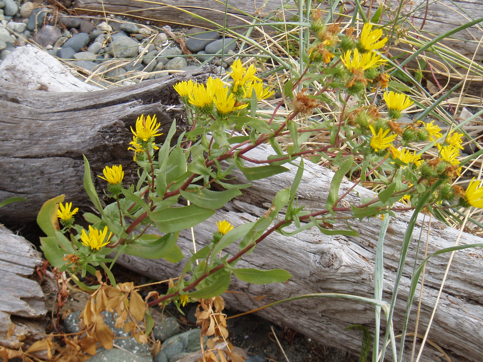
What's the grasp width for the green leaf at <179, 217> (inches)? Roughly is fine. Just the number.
1

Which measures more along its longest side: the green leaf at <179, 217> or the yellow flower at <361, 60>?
green leaf

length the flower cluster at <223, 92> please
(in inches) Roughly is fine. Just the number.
3

